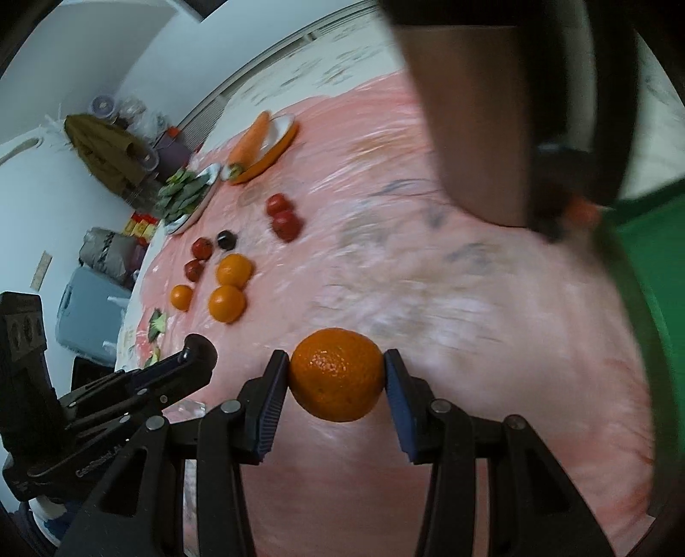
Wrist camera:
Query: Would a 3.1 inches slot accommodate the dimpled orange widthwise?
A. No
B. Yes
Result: B.
